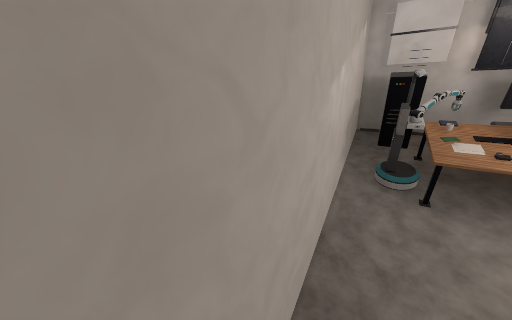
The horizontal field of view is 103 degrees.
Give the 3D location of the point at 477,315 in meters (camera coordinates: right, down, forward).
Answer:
(2.023, 1.420, 1.863)

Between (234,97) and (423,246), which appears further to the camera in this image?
(423,246)

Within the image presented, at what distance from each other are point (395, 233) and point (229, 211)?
2801 millimetres

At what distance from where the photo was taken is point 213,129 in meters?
0.637

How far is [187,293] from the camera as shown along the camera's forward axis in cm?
65.2

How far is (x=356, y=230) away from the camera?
9.143ft

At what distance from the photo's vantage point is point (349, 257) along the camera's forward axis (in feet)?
8.141

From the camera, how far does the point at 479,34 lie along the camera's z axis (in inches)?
139.70

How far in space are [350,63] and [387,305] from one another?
2869 mm

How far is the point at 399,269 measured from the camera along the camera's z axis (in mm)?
2288

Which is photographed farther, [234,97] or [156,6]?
[234,97]

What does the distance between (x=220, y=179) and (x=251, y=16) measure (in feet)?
1.906

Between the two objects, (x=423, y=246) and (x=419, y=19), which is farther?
(x=419, y=19)

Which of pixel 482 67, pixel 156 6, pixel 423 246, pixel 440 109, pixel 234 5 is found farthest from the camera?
pixel 440 109

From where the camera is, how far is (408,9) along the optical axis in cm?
371.4

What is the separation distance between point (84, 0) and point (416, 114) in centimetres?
355.9

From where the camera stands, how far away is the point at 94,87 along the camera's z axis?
1.174 ft

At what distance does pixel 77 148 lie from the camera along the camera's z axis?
351 millimetres

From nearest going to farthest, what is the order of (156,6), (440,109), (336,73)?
(156,6) → (336,73) → (440,109)

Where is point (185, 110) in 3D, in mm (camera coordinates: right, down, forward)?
(-185, -130, 534)

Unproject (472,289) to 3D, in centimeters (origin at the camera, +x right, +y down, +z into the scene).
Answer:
(216.1, 129.3, 203.6)

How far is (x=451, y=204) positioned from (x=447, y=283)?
133.9cm

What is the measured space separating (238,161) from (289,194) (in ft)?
2.326
